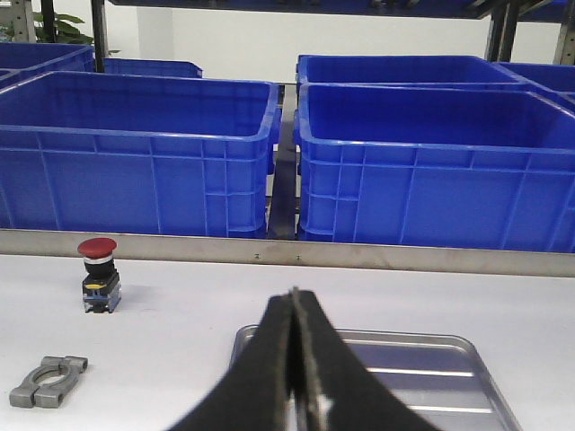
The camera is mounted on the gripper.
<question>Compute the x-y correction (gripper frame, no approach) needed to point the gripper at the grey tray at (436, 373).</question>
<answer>You'd move 13.4 centimeters to the right and 21.6 centimeters down.</answer>
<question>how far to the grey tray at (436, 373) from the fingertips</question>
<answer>About 34.4 centimeters from the grey tray at (436, 373).</answer>
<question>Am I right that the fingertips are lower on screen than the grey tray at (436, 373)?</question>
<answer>No.</answer>
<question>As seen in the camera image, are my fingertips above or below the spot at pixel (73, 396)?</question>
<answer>The fingertips appear above the spot at pixel (73, 396) in the camera image.</answer>
